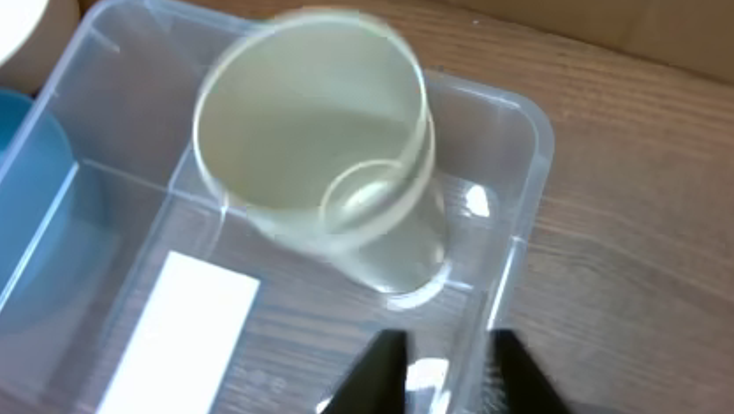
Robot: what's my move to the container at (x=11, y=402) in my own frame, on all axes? 29.5 cm to the left, then 24.5 cm down, then 20.9 cm forward
